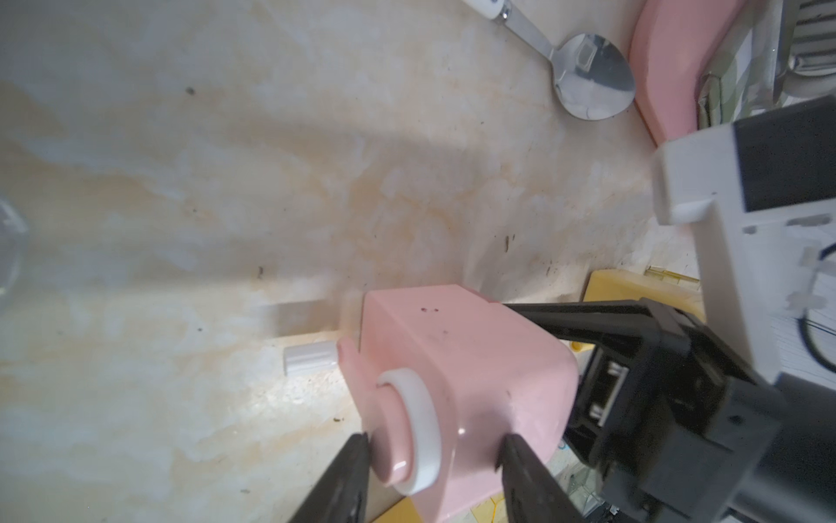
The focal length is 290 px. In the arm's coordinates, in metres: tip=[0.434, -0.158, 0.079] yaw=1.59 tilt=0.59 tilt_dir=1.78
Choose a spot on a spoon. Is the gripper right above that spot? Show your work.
Spoon: at (588, 76)
Spot straight below the gripper: (423, 435)
Gap right in the image ≈ 0.132 m
Gap up in the image ≈ 0.114 m
Image right, in the arm's axes = (cos(yaw), sin(yaw)) = (cos(1.59), sin(1.59)) = (-0.019, 1.000)
Image up, in the arm's axes = (-sin(yaw), cos(yaw)) = (-1.000, -0.019)
Move = gap right * image right + gap up * image up = 0.132 * (-0.019, 1.000) + 0.114 * (-1.000, -0.019) = (-0.117, 0.130) m
Goal = tip + move = (0.434, -0.158) + (-0.117, 0.130) = (0.317, -0.028) m
Length of the move = sqrt((-0.117)^2 + 0.130^2) = 0.175 m
Lined up (within 0.02 m)? 0.175 >= 0.02, so no
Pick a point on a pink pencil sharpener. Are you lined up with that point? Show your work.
Pink pencil sharpener: at (475, 354)
Spot straight below the gripper: (423, 435)
Gap right in the image ≈ 0.023 m
Gap up in the image ≈ 0.019 m
Image right, in the arm's axes = (cos(yaw), sin(yaw)) = (cos(1.59), sin(1.59)) = (-0.019, 1.000)
Image up, in the arm's axes = (-sin(yaw), cos(yaw)) = (-1.000, -0.019)
Move = gap right * image right + gap up * image up = 0.023 * (-0.019, 1.000) + 0.019 * (-1.000, -0.019) = (-0.019, 0.023) m
Goal = tip + move = (0.434, -0.158) + (-0.019, 0.023) = (0.415, -0.135) m
Length of the move = sqrt((-0.019)^2 + 0.023^2) = 0.030 m
Lined up (within 0.02 m)? 0.030 >= 0.02, so no
